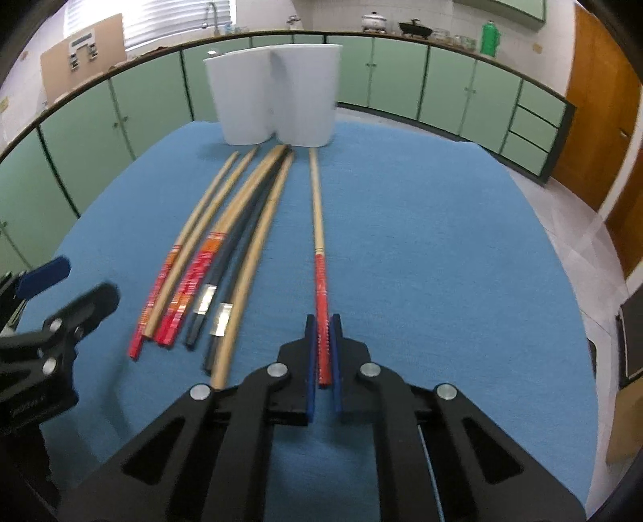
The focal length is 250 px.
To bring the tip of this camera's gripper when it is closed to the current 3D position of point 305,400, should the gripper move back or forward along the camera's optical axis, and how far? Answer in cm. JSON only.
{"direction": "back", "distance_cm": 6.3}

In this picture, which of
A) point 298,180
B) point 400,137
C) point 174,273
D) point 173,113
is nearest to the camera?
point 174,273

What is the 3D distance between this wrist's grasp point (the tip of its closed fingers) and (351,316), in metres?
0.017

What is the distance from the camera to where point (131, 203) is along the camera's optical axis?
0.211 m

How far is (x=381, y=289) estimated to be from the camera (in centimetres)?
14.7

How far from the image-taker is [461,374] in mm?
111

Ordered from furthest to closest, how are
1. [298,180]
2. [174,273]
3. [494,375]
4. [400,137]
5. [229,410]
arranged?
[400,137] → [298,180] → [174,273] → [494,375] → [229,410]

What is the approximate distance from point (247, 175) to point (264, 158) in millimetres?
36

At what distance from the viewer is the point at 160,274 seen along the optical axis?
14.6 centimetres

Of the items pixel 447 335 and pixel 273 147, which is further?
pixel 273 147

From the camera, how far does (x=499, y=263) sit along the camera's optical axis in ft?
0.527

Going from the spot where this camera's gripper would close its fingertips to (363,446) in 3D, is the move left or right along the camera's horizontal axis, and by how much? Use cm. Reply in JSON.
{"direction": "right", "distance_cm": 1.8}

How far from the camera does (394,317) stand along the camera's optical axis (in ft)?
0.443

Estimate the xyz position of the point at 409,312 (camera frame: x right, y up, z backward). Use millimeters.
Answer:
(51, -29, -136)

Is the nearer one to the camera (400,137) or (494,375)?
(494,375)

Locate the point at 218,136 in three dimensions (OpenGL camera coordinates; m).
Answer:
(-0.156, 0.188, -0.308)

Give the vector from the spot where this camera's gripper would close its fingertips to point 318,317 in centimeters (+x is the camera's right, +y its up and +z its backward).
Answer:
(-0.4, 0.8, -0.2)

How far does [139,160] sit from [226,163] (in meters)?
0.202

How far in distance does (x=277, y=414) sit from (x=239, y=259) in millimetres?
112

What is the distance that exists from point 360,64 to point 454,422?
232.7 centimetres

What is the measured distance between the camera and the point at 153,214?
0.196m

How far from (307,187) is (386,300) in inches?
4.95

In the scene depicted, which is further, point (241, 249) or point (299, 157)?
point (299, 157)

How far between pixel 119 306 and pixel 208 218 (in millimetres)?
101

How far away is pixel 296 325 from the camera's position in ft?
0.433

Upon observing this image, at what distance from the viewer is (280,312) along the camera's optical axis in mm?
136

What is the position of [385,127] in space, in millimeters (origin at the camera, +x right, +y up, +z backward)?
(93, 203, -323)
